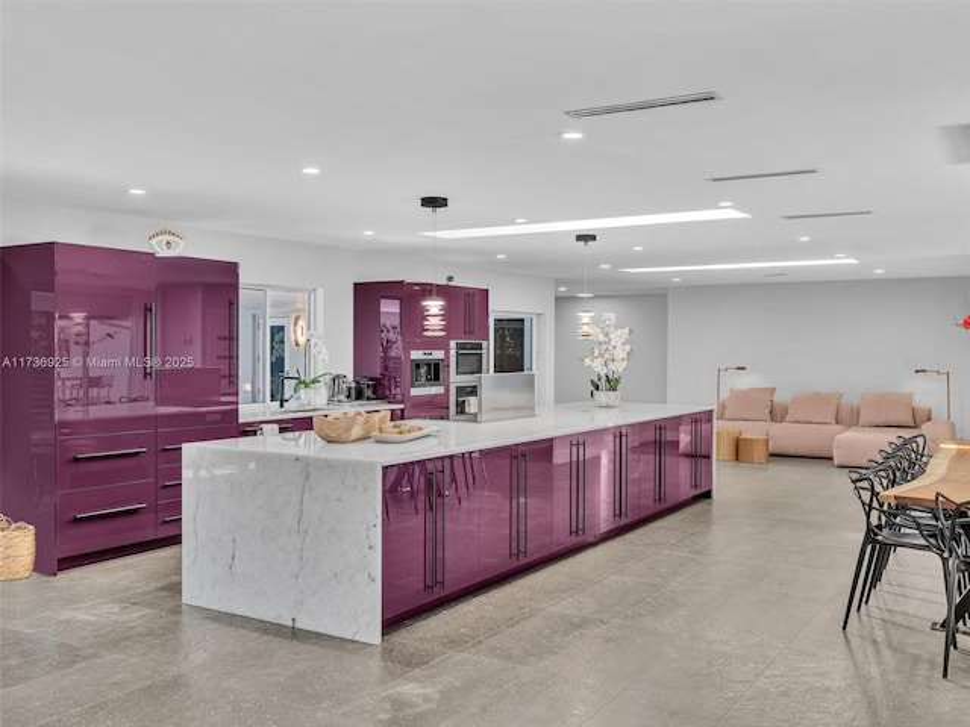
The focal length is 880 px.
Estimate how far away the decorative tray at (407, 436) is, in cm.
497.7
